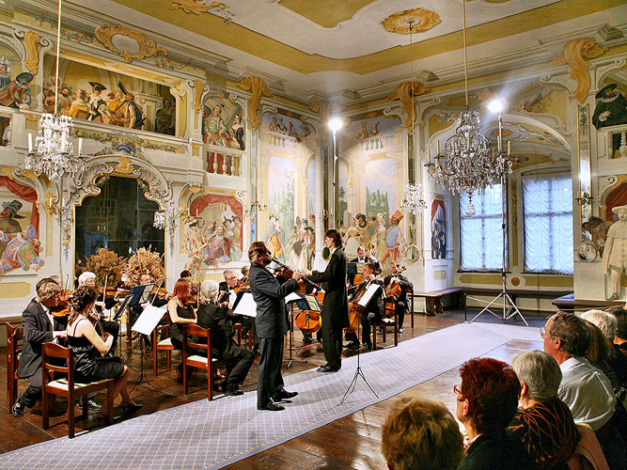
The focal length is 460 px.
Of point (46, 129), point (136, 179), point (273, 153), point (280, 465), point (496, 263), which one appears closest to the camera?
point (280, 465)

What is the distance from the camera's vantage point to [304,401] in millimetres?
4929

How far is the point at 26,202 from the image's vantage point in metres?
7.66

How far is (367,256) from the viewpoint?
1140 cm

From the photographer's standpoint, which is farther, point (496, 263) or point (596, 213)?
point (496, 263)

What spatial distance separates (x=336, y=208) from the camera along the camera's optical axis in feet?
43.9

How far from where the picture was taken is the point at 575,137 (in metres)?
9.71

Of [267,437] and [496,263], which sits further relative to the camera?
[496,263]

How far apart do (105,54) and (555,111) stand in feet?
31.0

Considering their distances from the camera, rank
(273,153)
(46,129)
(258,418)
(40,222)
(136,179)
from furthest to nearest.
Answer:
1. (273,153)
2. (136,179)
3. (40,222)
4. (46,129)
5. (258,418)

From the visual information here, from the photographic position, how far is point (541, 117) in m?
10.3

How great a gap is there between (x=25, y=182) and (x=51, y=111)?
141 centimetres

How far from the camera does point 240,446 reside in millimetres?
3751

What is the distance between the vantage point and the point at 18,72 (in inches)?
301

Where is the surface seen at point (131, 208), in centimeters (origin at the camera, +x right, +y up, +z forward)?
(-368, 54, 912)

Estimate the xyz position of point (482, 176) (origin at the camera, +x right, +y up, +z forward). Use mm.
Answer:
(2675, 930, 7275)

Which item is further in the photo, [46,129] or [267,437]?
[46,129]

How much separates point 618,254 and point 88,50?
1086 cm

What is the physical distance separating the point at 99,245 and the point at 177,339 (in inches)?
165

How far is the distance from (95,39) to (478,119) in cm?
710

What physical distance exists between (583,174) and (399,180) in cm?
430

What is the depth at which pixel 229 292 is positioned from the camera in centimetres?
762

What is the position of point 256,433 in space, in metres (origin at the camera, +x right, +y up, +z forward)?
(-0.51, -1.76, 4.04)
